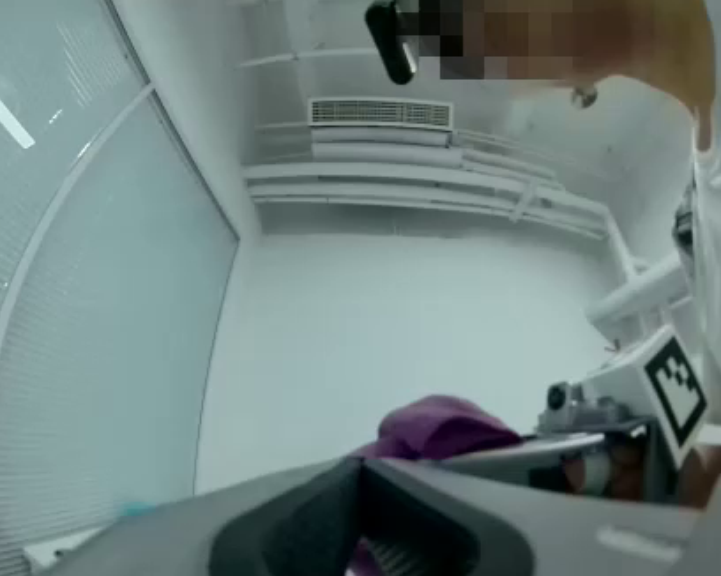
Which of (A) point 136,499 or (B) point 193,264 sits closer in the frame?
(A) point 136,499

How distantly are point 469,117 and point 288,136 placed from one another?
1383 millimetres

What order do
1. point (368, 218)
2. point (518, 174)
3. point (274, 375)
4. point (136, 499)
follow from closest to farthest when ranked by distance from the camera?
point (136, 499) → point (274, 375) → point (518, 174) → point (368, 218)

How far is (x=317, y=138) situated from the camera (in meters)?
1.69

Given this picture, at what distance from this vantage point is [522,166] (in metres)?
1.75

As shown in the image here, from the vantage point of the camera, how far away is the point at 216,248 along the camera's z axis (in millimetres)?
1510

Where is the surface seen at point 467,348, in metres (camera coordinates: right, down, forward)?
(0.688, 0.377, 1.614)

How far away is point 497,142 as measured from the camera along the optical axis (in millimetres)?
1830

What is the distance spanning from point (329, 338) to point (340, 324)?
0.12 meters

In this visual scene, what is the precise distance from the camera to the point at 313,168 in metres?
1.75

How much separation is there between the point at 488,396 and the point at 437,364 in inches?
14.72

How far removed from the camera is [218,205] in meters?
1.51

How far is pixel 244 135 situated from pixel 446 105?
1.35 metres

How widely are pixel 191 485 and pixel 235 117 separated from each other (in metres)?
2.28

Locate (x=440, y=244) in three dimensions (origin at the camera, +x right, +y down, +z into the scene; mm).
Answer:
(637, -352, 2098)

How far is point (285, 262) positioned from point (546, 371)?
2014mm

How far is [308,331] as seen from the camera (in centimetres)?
164.9

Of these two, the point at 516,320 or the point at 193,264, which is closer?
the point at 193,264

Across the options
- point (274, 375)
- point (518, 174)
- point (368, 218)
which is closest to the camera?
point (274, 375)

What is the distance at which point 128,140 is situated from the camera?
2.582 feet

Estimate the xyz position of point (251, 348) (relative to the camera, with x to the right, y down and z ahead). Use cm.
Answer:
(-68.6, 37.5, 156.4)

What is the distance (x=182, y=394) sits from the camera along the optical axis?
1121mm

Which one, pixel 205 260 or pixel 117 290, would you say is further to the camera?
pixel 205 260
